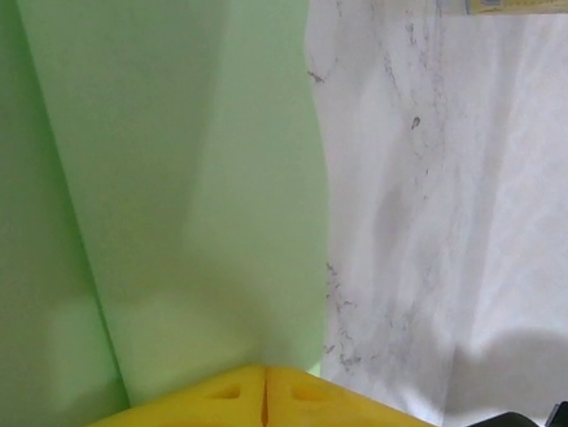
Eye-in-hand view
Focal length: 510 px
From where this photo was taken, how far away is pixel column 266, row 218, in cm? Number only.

9.5

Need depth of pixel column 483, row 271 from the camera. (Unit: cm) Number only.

65.9

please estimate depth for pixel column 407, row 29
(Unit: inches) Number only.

7.7

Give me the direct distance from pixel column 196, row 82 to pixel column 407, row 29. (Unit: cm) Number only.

14.2

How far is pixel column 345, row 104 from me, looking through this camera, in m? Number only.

0.146

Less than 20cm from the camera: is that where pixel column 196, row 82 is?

Yes

